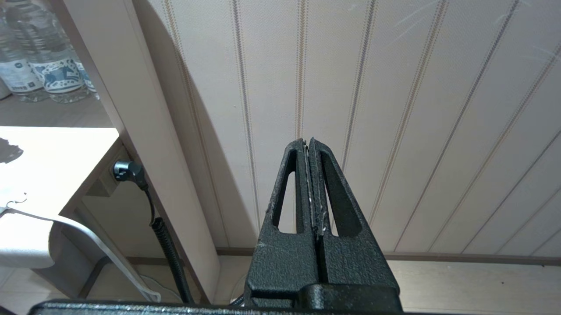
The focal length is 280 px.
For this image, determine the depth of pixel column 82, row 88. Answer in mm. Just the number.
505
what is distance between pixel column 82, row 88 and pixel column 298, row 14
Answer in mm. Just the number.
409
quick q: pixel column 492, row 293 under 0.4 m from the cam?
no
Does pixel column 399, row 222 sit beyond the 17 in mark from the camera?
yes
